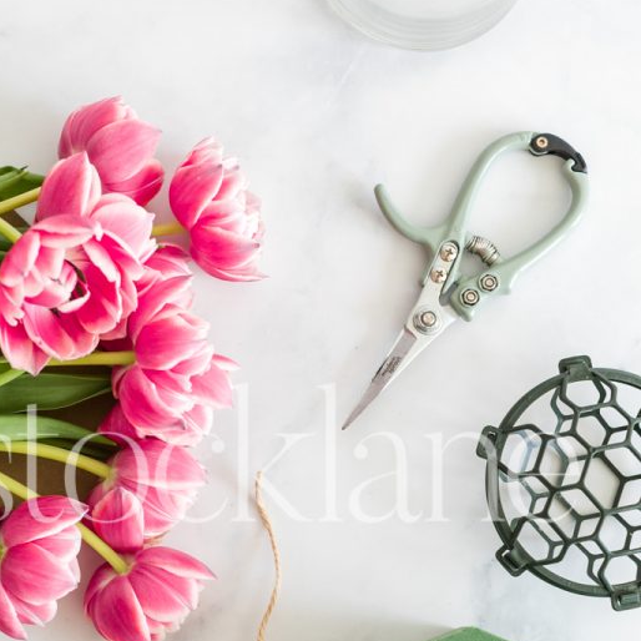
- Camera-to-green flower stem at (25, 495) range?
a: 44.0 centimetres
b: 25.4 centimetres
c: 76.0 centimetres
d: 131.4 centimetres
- c: 76.0 centimetres
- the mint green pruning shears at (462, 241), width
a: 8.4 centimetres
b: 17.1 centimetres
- a: 8.4 centimetres
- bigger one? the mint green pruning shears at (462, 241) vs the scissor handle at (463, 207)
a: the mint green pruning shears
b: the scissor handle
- a: the mint green pruning shears
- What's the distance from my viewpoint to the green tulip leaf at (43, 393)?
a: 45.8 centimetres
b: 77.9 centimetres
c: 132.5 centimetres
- b: 77.9 centimetres
